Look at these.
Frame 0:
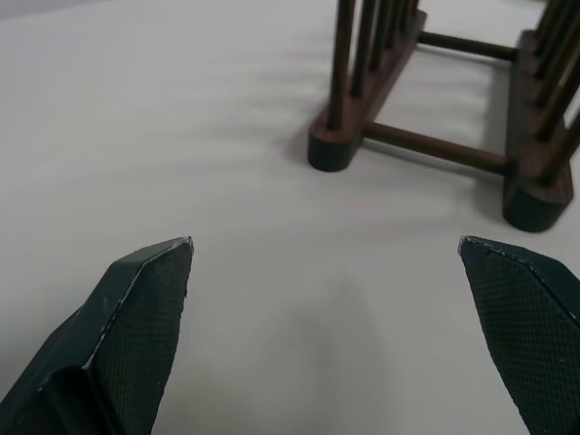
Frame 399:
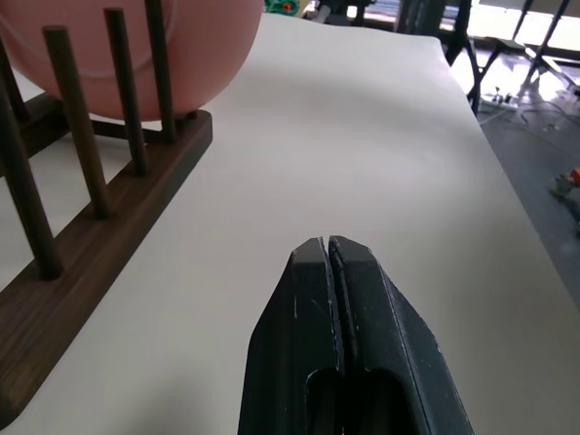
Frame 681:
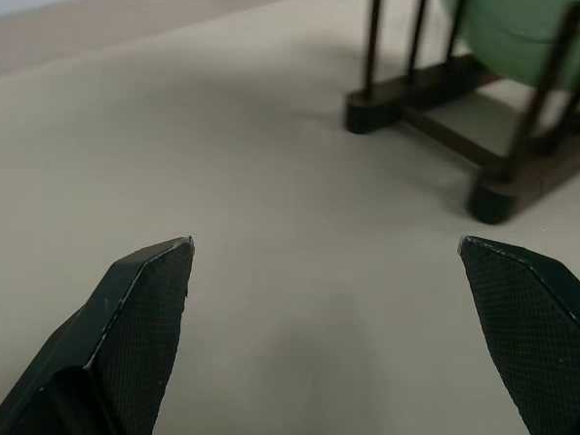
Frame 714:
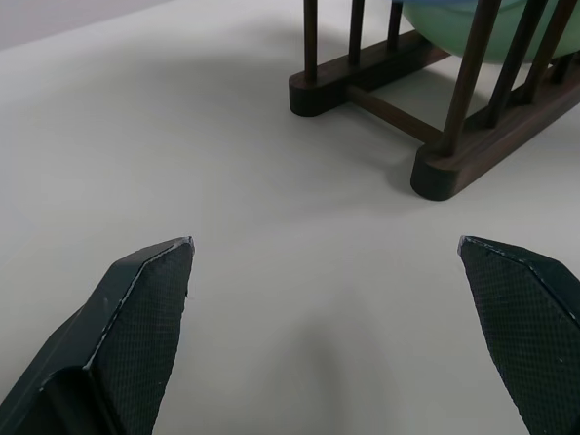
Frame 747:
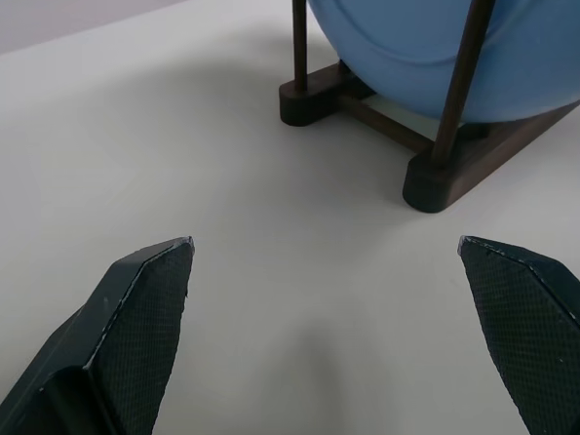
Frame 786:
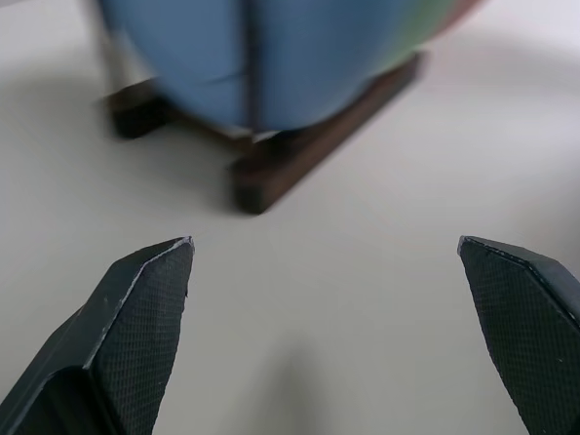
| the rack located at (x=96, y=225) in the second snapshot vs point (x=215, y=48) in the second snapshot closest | The rack located at (x=96, y=225) in the second snapshot. |
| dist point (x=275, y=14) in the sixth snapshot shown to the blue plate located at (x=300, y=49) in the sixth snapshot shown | 1.5 centimeters. |
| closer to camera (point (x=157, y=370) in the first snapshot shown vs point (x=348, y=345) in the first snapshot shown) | Point (x=157, y=370) in the first snapshot shown. |
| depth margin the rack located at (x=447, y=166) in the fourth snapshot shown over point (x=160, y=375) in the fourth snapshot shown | 10.4 centimeters. |
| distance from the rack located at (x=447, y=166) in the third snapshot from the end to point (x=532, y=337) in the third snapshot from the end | 12.2 centimeters. |
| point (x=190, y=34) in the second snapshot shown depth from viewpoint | 20.9 centimeters. |
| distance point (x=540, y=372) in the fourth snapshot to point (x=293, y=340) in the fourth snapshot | 8.0 centimeters. |
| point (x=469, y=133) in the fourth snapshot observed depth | 19.9 centimeters. |
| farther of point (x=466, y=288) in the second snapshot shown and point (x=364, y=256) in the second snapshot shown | Point (x=466, y=288) in the second snapshot shown. |
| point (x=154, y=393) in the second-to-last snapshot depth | 7.3 centimeters. |
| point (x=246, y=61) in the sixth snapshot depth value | 15.1 centimeters. |
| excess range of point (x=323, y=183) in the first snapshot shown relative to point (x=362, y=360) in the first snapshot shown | 6.6 centimeters. |
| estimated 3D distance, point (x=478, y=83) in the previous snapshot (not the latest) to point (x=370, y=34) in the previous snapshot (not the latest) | 5.4 centimeters. |
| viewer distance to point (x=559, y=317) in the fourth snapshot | 6.4 centimeters. |
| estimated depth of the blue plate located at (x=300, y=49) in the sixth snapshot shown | 14.3 centimeters. |
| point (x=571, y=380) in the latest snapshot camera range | 6.1 centimeters. |
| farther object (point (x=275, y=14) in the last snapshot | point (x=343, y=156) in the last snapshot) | Point (x=343, y=156) in the last snapshot. |
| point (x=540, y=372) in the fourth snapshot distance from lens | 7.0 centimeters. |
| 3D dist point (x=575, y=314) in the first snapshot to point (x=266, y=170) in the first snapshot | 15.4 centimeters. |
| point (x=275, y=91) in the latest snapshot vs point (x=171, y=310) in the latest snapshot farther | Point (x=275, y=91) in the latest snapshot. |
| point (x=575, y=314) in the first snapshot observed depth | 6.3 centimeters. |
